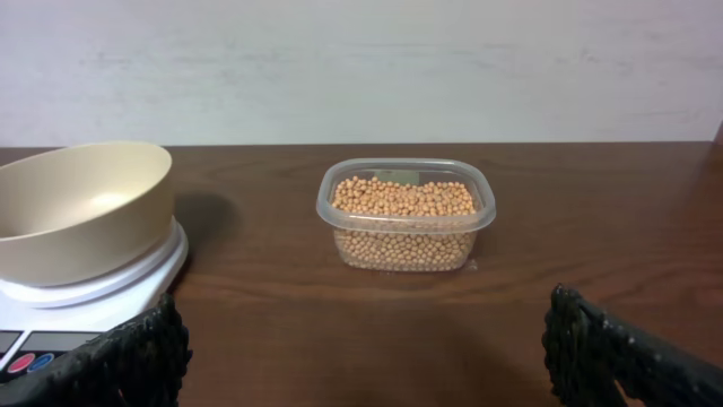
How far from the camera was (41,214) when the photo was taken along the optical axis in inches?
13.75

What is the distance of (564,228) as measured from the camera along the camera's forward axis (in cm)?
40.0

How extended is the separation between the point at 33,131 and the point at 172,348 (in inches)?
29.53

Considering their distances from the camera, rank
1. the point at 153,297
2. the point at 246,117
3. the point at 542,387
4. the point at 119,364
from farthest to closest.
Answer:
1. the point at 246,117
2. the point at 153,297
3. the point at 542,387
4. the point at 119,364

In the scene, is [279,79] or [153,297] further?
[279,79]

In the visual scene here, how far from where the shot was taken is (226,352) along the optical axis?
11.12 inches

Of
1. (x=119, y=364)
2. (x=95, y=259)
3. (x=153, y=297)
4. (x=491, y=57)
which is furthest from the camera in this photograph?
(x=491, y=57)

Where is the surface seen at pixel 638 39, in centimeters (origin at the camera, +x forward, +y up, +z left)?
(52.4, 23.4, -40.5)

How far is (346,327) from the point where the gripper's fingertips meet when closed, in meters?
0.216

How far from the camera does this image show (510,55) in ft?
1.773

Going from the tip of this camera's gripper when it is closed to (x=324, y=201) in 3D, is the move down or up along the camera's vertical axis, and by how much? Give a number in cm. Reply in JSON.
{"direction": "up", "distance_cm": 3.5}

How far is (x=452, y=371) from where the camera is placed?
26.2cm

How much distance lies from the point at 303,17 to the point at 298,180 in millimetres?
231

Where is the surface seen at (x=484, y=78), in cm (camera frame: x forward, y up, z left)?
(55.9, 18.8, -19.3)

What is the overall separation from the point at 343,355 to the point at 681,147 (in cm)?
63.2

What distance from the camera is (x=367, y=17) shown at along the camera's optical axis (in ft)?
1.696

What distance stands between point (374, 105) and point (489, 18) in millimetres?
204

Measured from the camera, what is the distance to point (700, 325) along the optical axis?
0.288 metres

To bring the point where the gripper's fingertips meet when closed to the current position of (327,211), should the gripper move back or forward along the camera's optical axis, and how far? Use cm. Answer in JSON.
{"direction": "forward", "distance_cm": 22.2}

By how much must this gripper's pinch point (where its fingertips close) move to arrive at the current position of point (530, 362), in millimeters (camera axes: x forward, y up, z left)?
(171, -83, -126)

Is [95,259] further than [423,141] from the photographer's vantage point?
No

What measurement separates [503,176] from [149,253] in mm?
434

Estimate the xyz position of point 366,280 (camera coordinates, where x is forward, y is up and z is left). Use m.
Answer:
(0.343, -0.074, -0.008)

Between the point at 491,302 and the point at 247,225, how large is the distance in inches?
10.78

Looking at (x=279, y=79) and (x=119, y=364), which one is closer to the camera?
(x=119, y=364)

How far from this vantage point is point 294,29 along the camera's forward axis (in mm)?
527

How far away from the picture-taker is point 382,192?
0.379m
